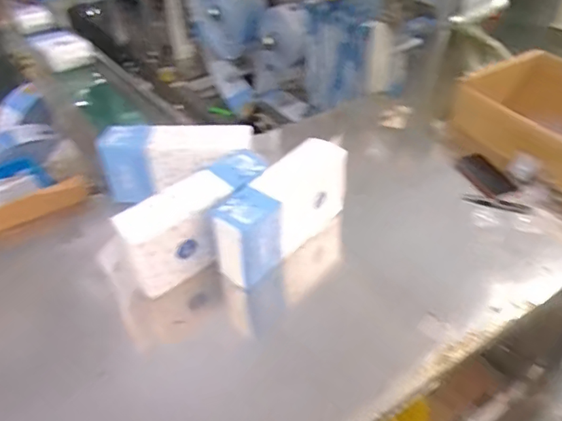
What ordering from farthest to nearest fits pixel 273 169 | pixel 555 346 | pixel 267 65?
pixel 267 65, pixel 555 346, pixel 273 169

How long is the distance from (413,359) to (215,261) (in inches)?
16.66

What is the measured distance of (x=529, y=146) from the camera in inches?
45.97

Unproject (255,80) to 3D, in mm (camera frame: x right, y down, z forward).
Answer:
(-137, -702, 2691)

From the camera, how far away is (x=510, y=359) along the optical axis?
1.342 metres

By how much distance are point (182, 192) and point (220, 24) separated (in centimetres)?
195.5

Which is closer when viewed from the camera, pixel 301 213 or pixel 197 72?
pixel 301 213

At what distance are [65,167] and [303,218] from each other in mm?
839

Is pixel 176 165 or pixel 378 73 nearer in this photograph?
pixel 176 165

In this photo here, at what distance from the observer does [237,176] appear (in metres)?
0.966

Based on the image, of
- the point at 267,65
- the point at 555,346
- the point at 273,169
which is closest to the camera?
the point at 273,169

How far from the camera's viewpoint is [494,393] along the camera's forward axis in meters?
1.391

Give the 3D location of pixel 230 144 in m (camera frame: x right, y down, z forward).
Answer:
(-0.113, -0.148, 1.117)

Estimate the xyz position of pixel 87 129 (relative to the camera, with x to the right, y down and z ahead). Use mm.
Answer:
(-572, -241, 1484)

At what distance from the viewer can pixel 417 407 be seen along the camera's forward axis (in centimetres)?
127.2

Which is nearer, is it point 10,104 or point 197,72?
point 10,104

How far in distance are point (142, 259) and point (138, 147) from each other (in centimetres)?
30.6

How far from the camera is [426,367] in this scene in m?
0.832

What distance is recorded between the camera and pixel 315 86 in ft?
7.492

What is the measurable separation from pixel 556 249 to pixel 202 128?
781 mm

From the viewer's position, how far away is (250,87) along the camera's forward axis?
2.726 meters

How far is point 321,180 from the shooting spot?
3.366 feet

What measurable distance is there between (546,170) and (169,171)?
858 millimetres
